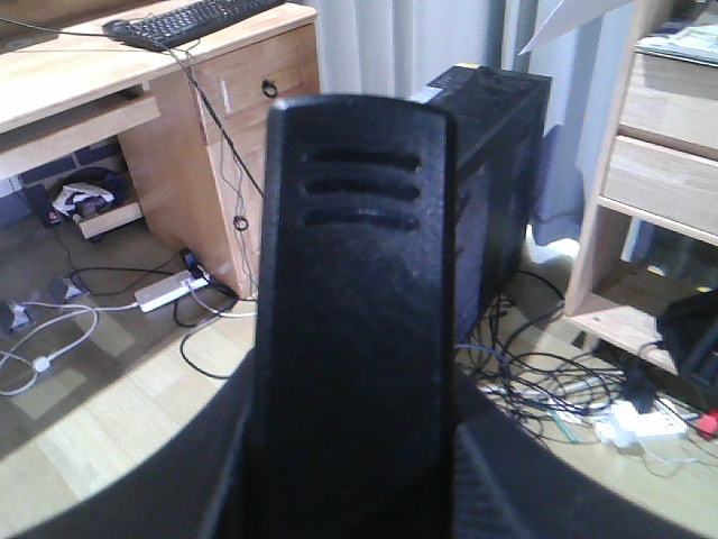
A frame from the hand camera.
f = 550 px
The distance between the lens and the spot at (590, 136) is 1451mm.
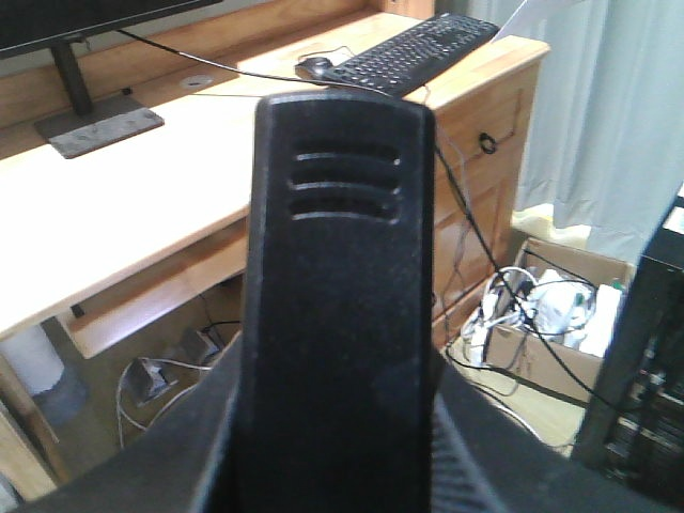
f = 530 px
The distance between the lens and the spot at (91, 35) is 810mm.
